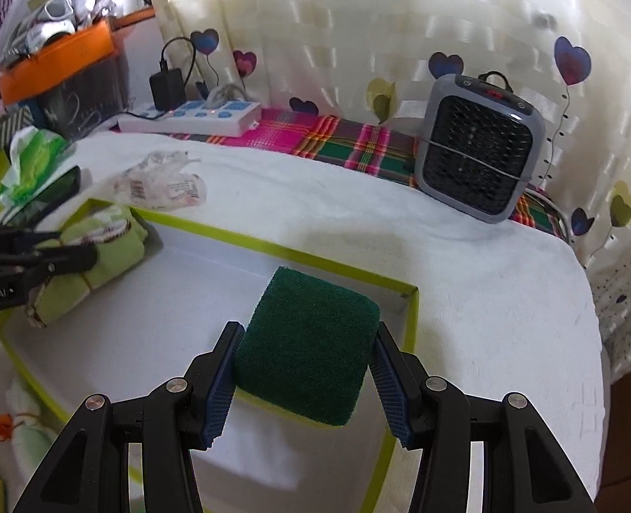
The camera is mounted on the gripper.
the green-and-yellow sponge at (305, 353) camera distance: 0.10 meters
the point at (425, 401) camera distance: 0.07 meters
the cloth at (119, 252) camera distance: 0.17 meters
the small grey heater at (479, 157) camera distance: 0.22 meters
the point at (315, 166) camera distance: 0.30 meters
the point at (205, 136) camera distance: 0.36 meters
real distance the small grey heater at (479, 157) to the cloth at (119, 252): 0.31 meters
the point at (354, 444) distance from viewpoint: 0.13 meters
